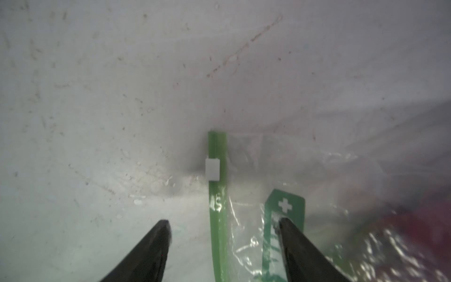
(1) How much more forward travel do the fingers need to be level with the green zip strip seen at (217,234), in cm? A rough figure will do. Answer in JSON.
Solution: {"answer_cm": 2}
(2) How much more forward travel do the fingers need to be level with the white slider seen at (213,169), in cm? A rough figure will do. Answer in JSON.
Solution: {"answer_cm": 3}
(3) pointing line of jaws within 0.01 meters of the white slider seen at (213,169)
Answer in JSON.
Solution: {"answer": false}
